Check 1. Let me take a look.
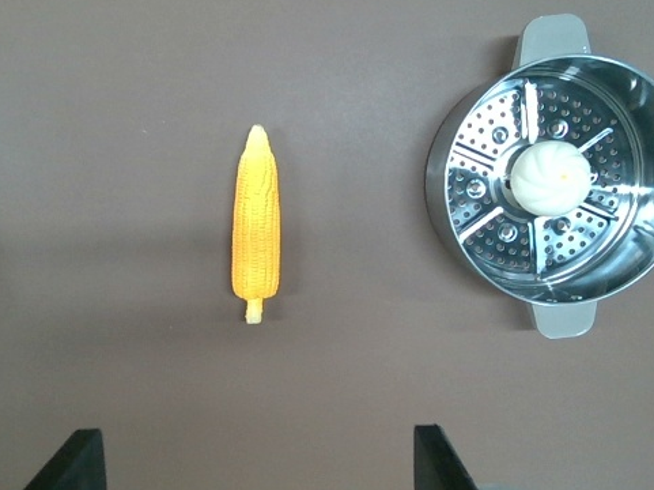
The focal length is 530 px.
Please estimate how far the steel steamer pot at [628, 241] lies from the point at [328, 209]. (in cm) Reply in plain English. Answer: roughly 32.4 cm
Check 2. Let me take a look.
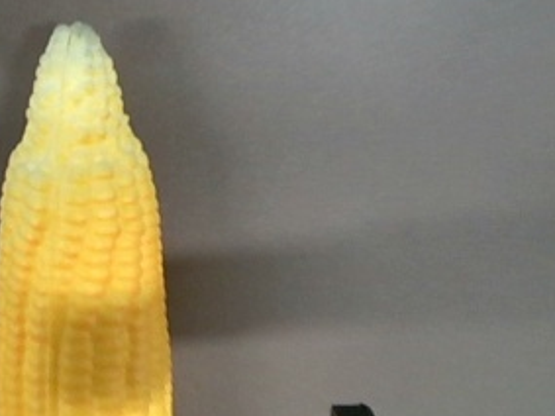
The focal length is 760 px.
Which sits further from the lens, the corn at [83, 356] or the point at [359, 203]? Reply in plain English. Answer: The point at [359, 203], it's more distant.
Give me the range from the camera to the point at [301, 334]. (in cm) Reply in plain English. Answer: Its depth is about 24.2 cm.
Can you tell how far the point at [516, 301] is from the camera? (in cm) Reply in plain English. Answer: Maybe 25.1 cm.
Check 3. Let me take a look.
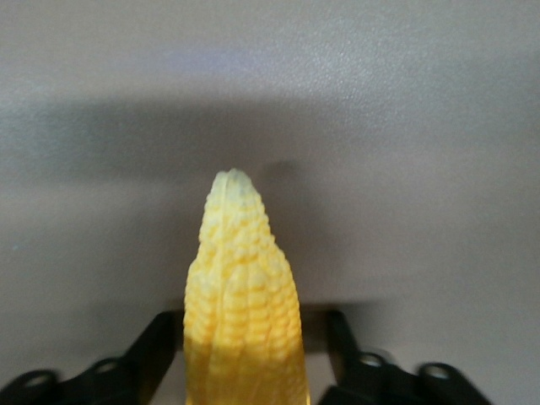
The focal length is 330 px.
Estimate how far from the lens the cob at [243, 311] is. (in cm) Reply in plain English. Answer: Around 10.2 cm.
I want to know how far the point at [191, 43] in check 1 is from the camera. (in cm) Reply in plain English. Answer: About 54.7 cm from the camera.
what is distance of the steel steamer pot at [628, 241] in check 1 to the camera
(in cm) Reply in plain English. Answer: Around 58.0 cm.
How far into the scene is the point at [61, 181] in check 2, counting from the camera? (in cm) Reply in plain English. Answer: About 17.0 cm from the camera.
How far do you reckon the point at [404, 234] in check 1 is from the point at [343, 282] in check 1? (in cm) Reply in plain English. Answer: It's about 8.6 cm.
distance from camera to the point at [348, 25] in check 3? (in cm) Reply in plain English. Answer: Somewhere near 11.6 cm.
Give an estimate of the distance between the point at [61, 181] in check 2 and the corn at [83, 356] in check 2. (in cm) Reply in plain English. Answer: They're about 4.2 cm apart.
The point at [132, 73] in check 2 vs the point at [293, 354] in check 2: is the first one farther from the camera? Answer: no
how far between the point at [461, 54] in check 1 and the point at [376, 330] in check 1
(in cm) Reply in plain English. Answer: 31.2 cm or so.
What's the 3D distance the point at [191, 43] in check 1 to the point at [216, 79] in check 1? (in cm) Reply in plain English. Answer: Approximately 4.5 cm.
